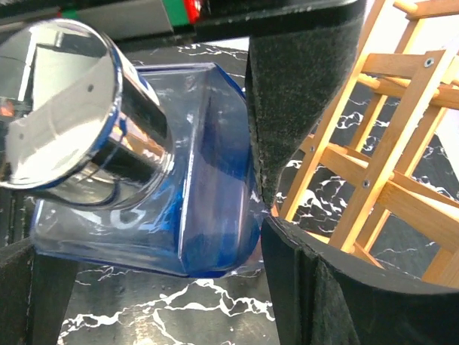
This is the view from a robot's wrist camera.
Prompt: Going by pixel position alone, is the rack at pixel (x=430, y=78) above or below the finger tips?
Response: above

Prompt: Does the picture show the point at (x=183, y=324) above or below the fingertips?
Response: below

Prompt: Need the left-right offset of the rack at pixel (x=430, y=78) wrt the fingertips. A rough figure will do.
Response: right: 0.19m

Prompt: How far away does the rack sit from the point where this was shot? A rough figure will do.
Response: 0.25m

